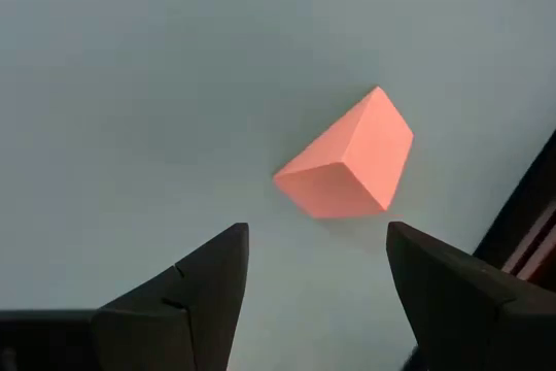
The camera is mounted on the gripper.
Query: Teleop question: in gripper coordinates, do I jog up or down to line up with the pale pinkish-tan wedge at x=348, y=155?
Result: Up
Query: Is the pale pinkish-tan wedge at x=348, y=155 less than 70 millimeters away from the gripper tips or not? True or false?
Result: True
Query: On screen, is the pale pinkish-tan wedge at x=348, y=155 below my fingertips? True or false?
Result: False
